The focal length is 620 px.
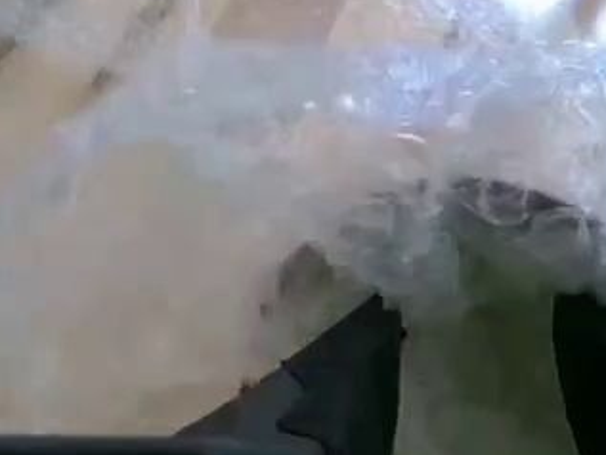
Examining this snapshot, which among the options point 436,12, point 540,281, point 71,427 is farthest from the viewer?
point 436,12

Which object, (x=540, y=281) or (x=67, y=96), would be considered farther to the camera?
(x=67, y=96)

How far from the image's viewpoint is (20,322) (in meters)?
0.180

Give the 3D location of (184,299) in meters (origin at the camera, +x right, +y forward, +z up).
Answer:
(-0.033, 0.189, -0.021)

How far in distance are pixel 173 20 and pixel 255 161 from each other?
0.236 feet

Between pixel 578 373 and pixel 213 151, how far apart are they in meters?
0.155

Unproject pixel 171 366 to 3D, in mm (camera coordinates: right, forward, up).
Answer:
(-35, 179, -38)

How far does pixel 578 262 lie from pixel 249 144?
0.485 feet

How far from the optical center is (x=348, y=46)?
0.845 feet

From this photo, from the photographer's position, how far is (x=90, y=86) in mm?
224

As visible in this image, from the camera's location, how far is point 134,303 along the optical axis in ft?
0.613

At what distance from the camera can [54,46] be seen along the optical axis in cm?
23.0

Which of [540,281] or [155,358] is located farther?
[155,358]

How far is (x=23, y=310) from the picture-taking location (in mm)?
181

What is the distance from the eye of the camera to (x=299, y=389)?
0.238 ft

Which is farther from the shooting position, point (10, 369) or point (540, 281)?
point (10, 369)

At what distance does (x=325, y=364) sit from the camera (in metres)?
0.078

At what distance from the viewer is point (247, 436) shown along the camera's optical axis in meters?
0.063

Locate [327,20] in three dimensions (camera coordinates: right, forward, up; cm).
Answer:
(1.1, 26.4, 8.8)

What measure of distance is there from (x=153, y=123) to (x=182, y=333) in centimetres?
7.6

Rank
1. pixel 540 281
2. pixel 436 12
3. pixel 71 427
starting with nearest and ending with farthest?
pixel 540 281 < pixel 71 427 < pixel 436 12

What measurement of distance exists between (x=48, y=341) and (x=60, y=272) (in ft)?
0.066

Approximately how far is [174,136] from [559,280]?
15.4 cm
